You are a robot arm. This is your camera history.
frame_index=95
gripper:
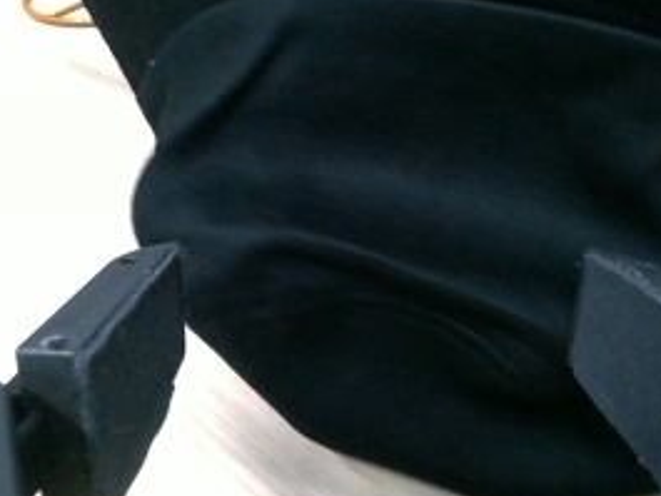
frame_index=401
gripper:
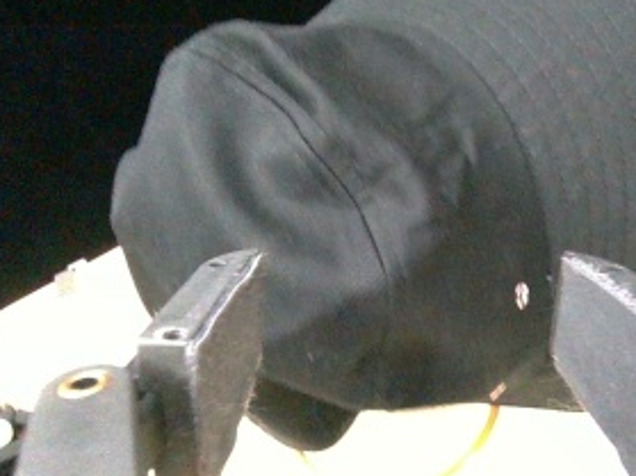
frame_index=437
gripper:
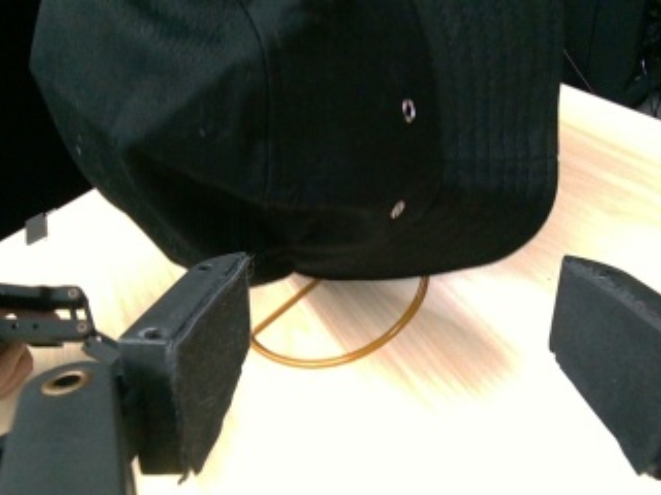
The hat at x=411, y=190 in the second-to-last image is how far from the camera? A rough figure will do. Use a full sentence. In camera coordinates, the hat at x=411, y=190 in the second-to-last image has a depth of 14cm.
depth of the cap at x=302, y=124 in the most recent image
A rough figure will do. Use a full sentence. The cap at x=302, y=124 in the most recent image lies at roughly 16cm from the camera.
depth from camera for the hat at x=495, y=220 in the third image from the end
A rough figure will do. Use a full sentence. Along the camera's viewing axis, the hat at x=495, y=220 in the third image from the end is 13cm out.
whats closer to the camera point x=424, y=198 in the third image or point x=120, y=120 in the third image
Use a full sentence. For point x=424, y=198 in the third image versus point x=120, y=120 in the third image, closer to the camera is point x=120, y=120 in the third image.
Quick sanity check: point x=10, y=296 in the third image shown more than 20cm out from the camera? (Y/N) Y
